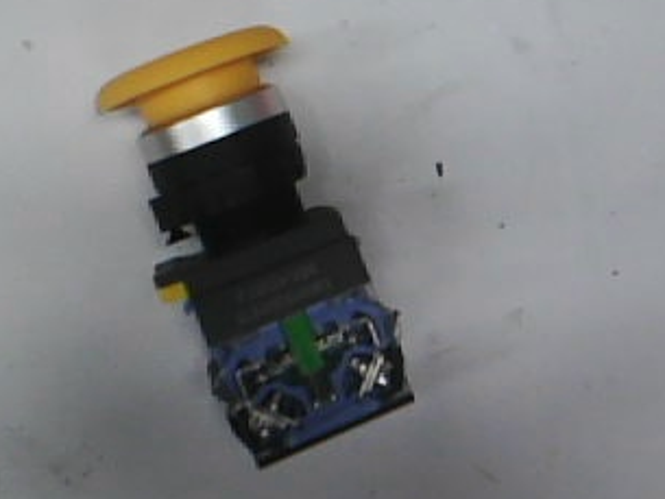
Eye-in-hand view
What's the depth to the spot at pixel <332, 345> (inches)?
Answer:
7.9 inches
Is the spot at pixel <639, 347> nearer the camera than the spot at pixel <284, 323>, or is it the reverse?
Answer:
the spot at pixel <284, 323>
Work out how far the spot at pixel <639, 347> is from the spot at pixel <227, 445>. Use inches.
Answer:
3.6 inches
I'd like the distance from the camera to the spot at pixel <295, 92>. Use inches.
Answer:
8.9 inches
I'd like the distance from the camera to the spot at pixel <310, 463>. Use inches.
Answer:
9.0 inches
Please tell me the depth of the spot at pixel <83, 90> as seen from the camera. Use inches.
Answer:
8.7 inches
